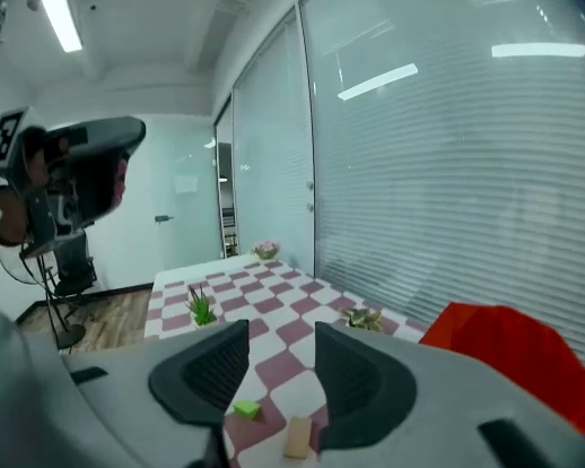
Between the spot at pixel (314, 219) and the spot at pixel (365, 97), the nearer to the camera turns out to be the spot at pixel (365, 97).
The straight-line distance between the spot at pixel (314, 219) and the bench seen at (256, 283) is 37 cm.
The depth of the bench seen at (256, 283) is 61 cm.
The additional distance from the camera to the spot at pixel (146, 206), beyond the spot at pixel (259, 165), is 62 cm.
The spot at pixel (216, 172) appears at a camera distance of 221 cm.
